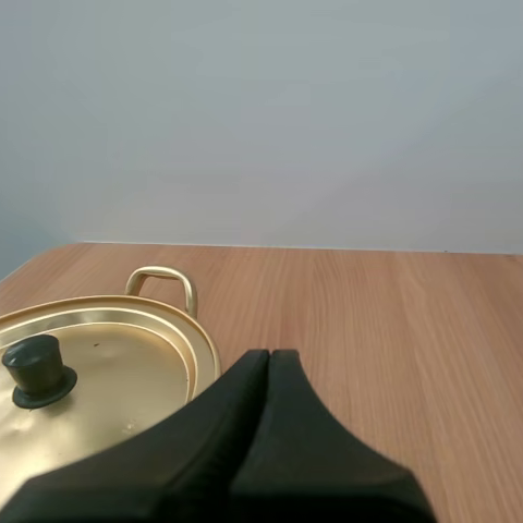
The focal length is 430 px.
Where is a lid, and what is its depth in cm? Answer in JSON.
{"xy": [69, 376], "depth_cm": 20.3}
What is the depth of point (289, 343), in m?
0.354
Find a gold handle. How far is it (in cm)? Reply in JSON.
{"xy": [140, 275], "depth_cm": 28.6}
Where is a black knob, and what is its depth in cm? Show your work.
Position in the image: (33, 362)
Edge pixels: (21, 340), (52, 402)
Apparent size = √((52 − 21)² + (402 − 340)²) = 69 px
True size ≈ 3.2 cm
Depth = focal length × true size ÷ apparent size = 430 × 3.2 ÷ 69 = 19.9 cm
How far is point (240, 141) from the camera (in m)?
0.449
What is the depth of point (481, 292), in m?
0.425
